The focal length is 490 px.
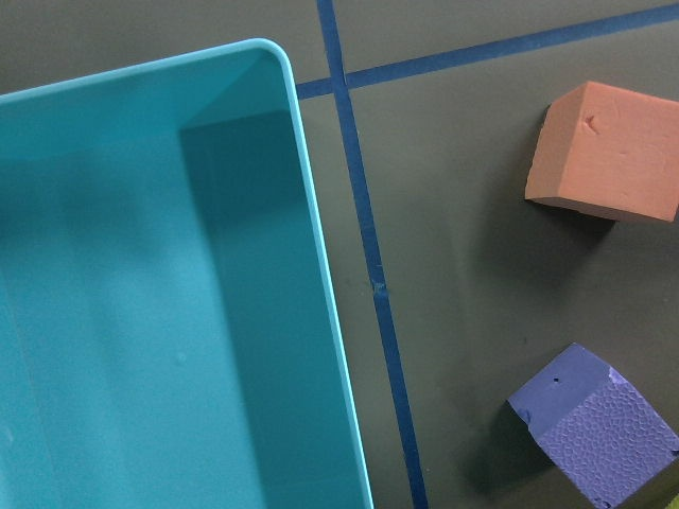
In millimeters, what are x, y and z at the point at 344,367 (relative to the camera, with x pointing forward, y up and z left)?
(234, -52, -2)

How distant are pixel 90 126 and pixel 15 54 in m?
0.100

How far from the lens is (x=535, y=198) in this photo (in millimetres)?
296

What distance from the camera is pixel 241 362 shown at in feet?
1.108

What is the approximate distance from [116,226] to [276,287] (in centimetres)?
11.5

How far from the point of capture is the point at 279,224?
0.327 m

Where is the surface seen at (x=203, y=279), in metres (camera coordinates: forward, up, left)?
(0.333, -0.015, 0.092)

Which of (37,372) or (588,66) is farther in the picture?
(37,372)

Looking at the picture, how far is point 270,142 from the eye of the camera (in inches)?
12.63

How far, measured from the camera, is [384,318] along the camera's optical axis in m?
0.331

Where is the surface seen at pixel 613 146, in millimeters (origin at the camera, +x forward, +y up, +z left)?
(257, 58, -143)

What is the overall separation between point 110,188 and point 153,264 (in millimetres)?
58

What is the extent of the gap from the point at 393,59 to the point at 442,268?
138 mm

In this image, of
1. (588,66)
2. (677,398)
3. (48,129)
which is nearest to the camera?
(48,129)

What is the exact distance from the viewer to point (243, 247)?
0.329 meters

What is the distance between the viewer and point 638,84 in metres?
0.308

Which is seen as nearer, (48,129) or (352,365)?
(48,129)

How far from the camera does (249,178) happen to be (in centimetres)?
32.4

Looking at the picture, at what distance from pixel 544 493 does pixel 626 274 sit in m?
0.160

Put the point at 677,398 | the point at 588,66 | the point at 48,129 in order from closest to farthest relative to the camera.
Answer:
the point at 48,129 < the point at 588,66 < the point at 677,398

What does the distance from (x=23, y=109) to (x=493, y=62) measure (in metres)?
0.264

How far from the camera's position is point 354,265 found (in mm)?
328

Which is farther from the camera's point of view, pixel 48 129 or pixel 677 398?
pixel 677 398
